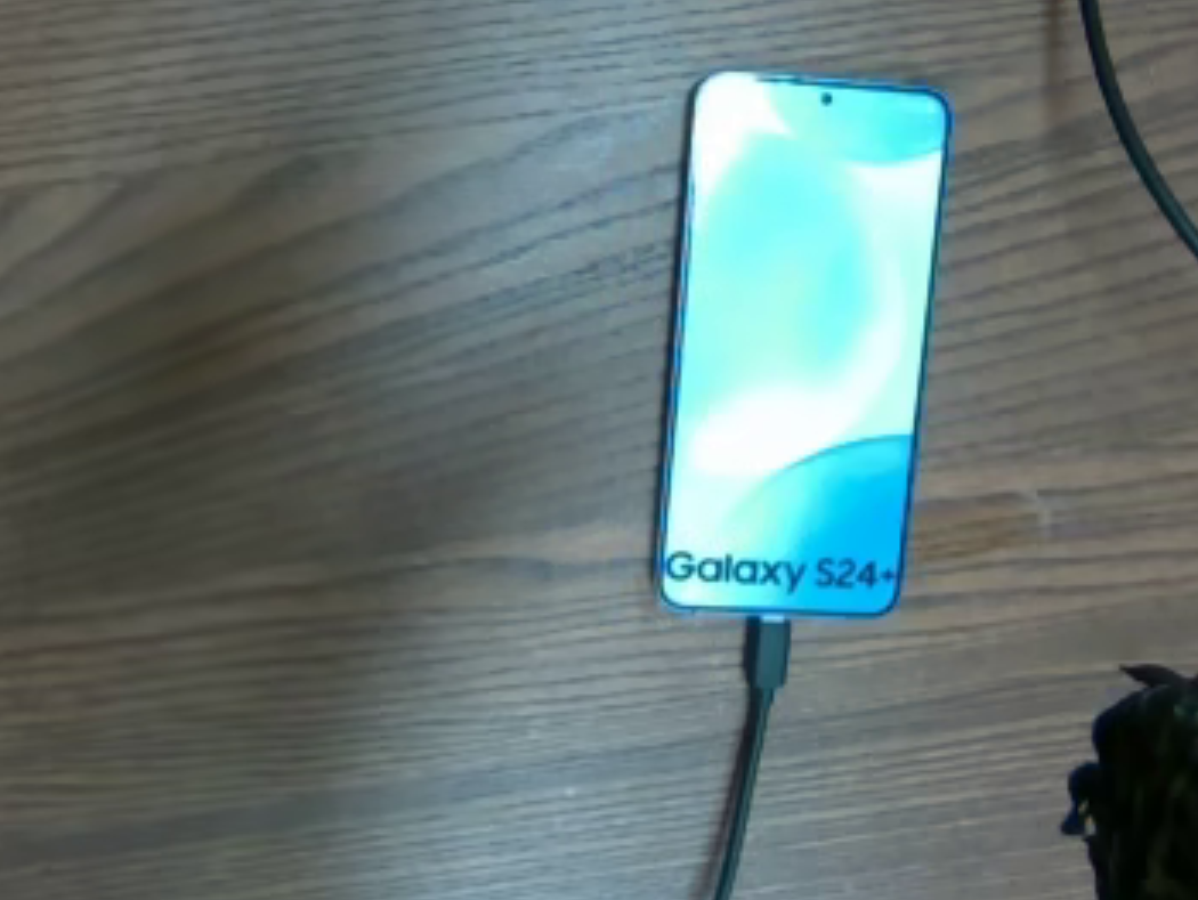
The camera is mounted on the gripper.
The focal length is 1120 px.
Report the longest visible dimension of the phone. Reply in plain English.
Around 6.2 in, longest side.
